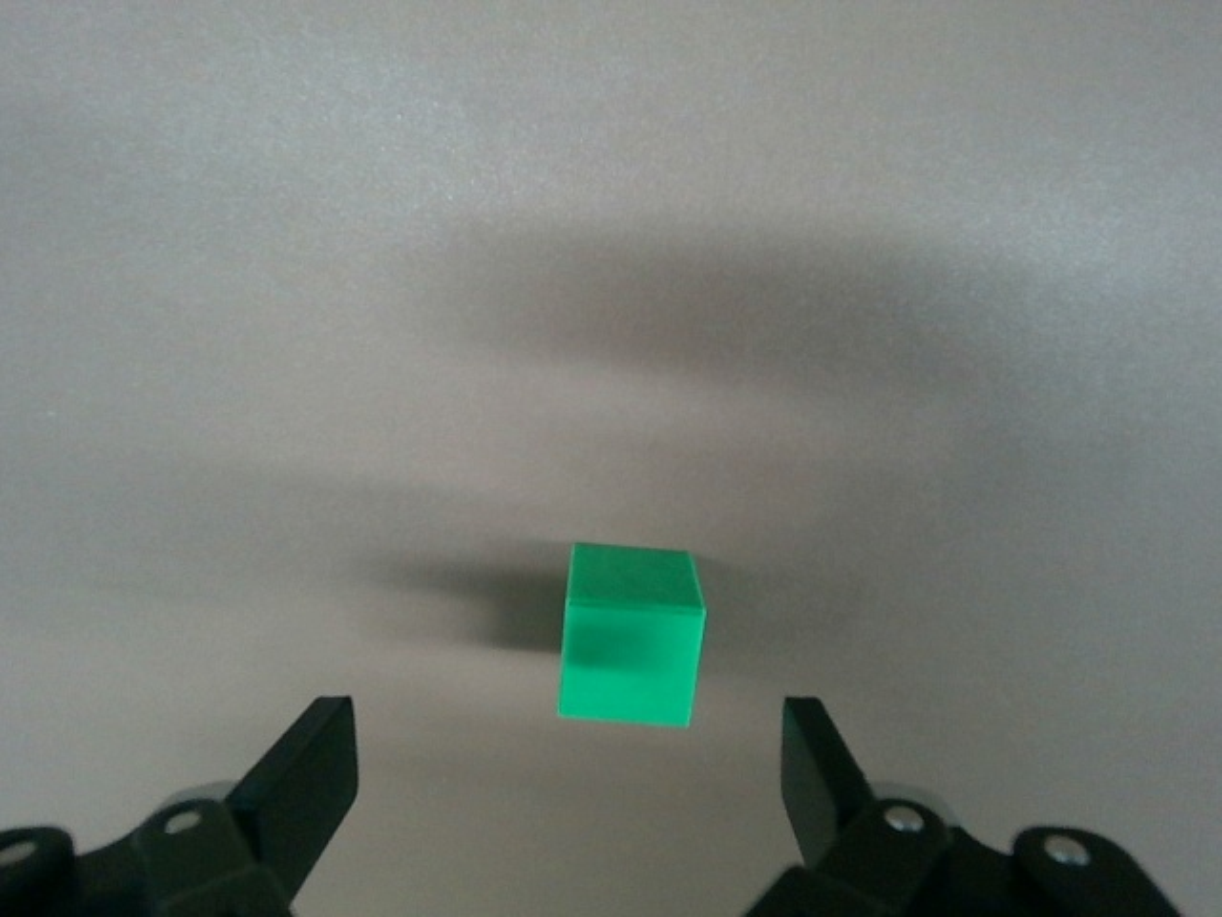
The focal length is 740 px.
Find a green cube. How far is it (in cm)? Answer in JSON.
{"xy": [634, 610], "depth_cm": 17.7}
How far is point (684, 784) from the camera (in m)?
0.239
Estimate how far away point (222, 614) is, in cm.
22.2
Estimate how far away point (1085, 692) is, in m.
0.228
